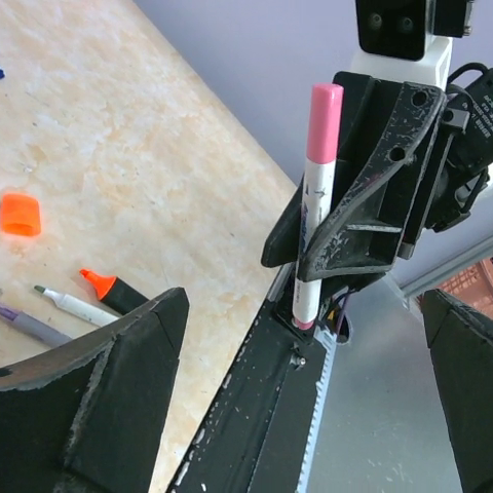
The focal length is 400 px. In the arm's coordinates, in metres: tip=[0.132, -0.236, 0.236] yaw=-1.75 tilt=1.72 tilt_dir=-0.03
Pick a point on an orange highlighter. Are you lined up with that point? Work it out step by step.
Orange highlighter: at (115, 293)
Going straight down, the gripper lands at: (60, 480)
Gap right in the picture ≈ -0.028 m, ignoring height (the point only appears right of the landing spot because of the viewpoint)
Gap up in the picture ≈ 0.135 m
Picture right, in the arm's axes = (cos(yaw), sin(yaw)) = (cos(-1.75), sin(-1.75)) = (-0.178, -0.984)
Picture up, in the arm's axes = (-sin(yaw), cos(yaw)) = (0.984, -0.178)
Move = gap right × picture right + gap up × picture up = -0.028 × (-0.178, -0.984) + 0.135 × (0.984, -0.178) = (0.138, 0.004) m
New position = tip + move = (0.132, -0.236) + (0.138, 0.004) = (0.270, -0.232) m
Length of the move = √(0.138² + 0.004²) = 0.138 m
Lined up (within 0.02 m)? 0.138 ≥ 0.02, so no
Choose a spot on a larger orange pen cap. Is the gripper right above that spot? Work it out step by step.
Larger orange pen cap: at (19, 210)
Going straight down, the gripper lands at: (60, 480)
Gap right in the picture ≈ -0.124 m
Gap up in the picture ≈ 0.157 m
Picture right, in the arm's axes = (cos(yaw), sin(yaw)) = (cos(-1.75), sin(-1.75)) = (-0.178, -0.984)
Picture up, in the arm's axes = (-sin(yaw), cos(yaw)) = (0.984, -0.178)
Move = gap right × picture right + gap up × picture up = -0.124 × (-0.178, -0.984) + 0.157 × (0.984, -0.178) = (0.177, 0.094) m
New position = tip + move = (0.132, -0.236) + (0.177, 0.094) = (0.309, -0.142) m
Length of the move = √(0.177² + 0.094²) = 0.200 m
Lined up (within 0.02 m)? 0.200 ≥ 0.02, so no
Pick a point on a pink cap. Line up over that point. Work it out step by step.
Pink cap: at (327, 95)
Going straight down, the gripper lands at: (60, 480)
Gap right in the picture ≈ -0.036 m, ignoring height (the point only appears right of the landing spot because of the viewpoint)
Gap up in the picture ≈ 0.047 m
Picture right, in the arm's axes = (cos(yaw), sin(yaw)) = (cos(-1.75), sin(-1.75)) = (-0.178, -0.984)
Picture up, in the arm's axes = (-sin(yaw), cos(yaw)) = (0.984, -0.178)
Move = gap right × picture right + gap up × picture up = -0.036 × (-0.178, -0.984) + 0.047 × (0.984, -0.178) = (0.053, 0.027) m
New position = tip + move = (0.132, -0.236) + (0.053, 0.027) = (0.185, -0.209) m
Length of the move = √(0.053² + 0.027²) = 0.059 m
Already lined up (within 0.02 m)? 0.059 ≥ 0.02, so no
